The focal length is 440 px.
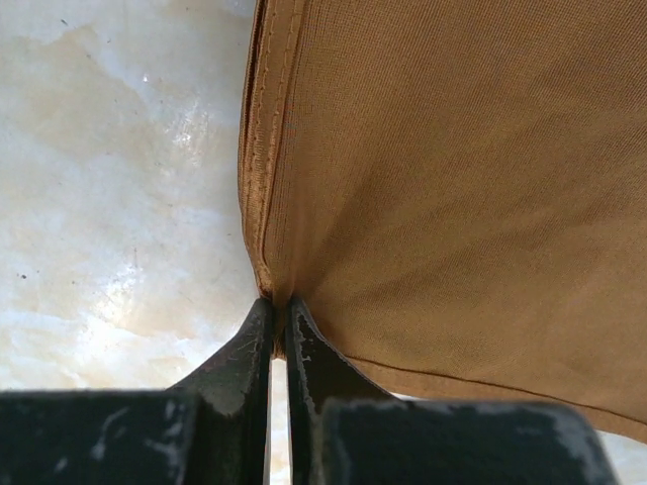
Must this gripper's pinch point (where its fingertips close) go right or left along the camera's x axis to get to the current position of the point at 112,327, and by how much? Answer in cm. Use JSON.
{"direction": "left", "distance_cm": 6.1}

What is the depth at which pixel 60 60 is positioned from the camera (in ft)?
0.343

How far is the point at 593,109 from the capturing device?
0.123m

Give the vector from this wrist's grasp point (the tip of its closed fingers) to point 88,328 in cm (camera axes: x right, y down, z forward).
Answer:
(-7.0, 1.0, 0.2)

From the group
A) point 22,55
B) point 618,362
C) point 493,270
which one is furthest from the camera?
point 618,362

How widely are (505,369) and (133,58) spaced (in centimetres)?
16.6

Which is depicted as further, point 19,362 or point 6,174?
point 19,362

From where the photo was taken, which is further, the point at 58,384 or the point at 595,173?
the point at 58,384

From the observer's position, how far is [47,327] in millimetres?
149

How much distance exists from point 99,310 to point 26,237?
0.034 meters

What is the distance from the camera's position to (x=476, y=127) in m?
0.123

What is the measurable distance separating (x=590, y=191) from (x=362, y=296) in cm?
7.7

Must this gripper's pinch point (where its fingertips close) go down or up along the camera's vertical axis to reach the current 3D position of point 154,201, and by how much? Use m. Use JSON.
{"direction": "up", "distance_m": 0.034}

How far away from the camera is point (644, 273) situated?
154 millimetres

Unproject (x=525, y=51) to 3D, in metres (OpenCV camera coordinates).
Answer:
(0.051, -0.048, 0.113)

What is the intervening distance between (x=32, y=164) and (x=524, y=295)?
0.161m

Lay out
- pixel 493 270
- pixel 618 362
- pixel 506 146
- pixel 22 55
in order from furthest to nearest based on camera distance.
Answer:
1. pixel 618 362
2. pixel 493 270
3. pixel 506 146
4. pixel 22 55

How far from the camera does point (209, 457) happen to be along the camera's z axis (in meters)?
0.039

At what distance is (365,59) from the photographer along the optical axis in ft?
0.366

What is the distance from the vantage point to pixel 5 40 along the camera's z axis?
10.1 centimetres

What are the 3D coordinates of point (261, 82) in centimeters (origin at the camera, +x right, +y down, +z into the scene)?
(-1.6, -4.1, 11.1)

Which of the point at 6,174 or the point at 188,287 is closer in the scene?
the point at 6,174

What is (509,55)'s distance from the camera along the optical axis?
11.3 cm

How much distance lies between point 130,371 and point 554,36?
0.173 m

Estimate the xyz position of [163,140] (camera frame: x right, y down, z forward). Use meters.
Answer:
(-0.044, -0.028, 0.118)

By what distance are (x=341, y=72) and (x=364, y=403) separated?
3.82 inches

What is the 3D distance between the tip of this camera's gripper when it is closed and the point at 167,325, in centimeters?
4.2
